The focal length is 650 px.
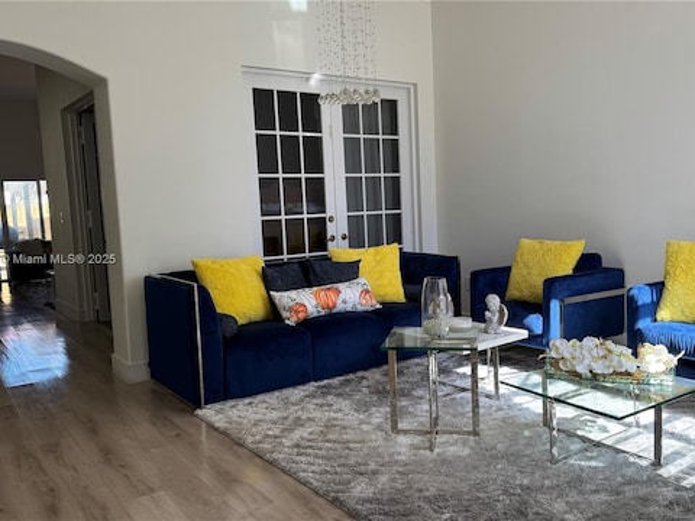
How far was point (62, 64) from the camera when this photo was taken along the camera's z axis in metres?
4.39

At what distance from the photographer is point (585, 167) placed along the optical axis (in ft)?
15.8

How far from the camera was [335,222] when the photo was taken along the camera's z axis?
581cm

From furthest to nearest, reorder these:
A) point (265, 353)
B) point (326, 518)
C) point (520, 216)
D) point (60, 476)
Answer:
point (520, 216)
point (265, 353)
point (60, 476)
point (326, 518)

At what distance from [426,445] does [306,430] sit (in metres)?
0.67

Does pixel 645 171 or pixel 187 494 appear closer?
pixel 187 494

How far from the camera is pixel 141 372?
4711 mm

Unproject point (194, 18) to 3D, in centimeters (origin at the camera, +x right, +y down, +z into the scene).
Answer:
(-110, -175, 476)

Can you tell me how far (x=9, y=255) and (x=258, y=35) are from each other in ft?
27.7

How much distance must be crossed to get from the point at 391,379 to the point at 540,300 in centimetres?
176

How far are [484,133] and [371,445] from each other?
11.1 ft

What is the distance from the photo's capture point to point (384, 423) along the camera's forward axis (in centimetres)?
349

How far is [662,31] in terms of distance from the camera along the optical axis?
13.8 feet

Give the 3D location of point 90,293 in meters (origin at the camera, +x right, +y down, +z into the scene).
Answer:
(-2.71, 0.35, 7.06)

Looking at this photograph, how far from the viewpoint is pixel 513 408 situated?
141 inches

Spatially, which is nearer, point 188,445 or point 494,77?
point 188,445

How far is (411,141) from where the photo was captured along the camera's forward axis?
6.21 metres

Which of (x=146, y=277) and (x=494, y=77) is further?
(x=494, y=77)

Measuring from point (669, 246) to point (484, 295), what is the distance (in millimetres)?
1350

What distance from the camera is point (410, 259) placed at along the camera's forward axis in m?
5.38

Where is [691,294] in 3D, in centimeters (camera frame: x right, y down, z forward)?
(204, 20, 370)

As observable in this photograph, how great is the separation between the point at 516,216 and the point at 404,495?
3344 millimetres

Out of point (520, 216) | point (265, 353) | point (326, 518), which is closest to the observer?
point (326, 518)
